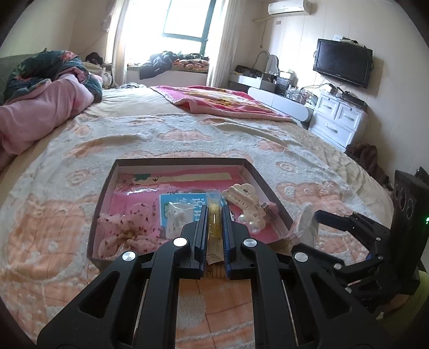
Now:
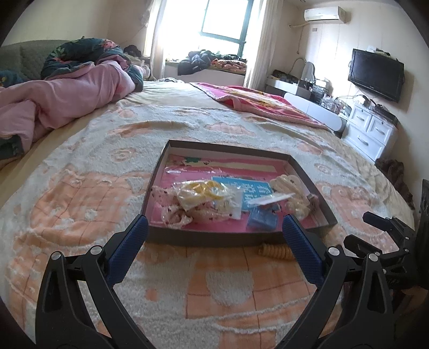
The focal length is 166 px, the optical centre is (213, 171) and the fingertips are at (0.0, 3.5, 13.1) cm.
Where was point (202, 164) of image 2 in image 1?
[151, 181]
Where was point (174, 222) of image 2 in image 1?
[112, 254]
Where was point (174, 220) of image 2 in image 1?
[112, 252]
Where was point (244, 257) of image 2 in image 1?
[195, 281]
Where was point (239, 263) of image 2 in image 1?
[189, 287]
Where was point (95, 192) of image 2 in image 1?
[54, 222]
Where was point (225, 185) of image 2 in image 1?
[173, 203]
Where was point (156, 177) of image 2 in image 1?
[103, 203]
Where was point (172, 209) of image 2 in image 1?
[110, 241]
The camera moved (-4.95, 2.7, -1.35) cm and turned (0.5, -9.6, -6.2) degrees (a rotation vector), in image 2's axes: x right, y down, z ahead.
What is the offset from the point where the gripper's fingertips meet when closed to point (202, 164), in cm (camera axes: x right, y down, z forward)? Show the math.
In image 1: (151, 181)
Lens distortion: too large to triangulate
Estimated depth ≈ 35.0 cm
Right of the camera ≈ -2.4 cm
Down from the camera ≈ -1.3 cm
From the fingertips = (right, down, depth) - fingertips = (-2.4, -1.3, 35.0) - (0.0, 3.5, 13.1) = (-2.4, -4.8, 21.9) cm
Between the fingers? no
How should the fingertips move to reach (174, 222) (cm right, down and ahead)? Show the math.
In image 1: (112, 254)
Lens distortion: too large to triangulate
Estimated depth ≈ 18.7 cm
Right of the camera ≈ -4.7 cm
Down from the camera ≈ 6.1 cm
From the fingertips = (right, down, depth) - fingertips = (-4.7, 6.1, 18.7) - (0.0, 3.5, 13.1) = (-4.7, 2.6, 5.6) cm
Between the fingers? no
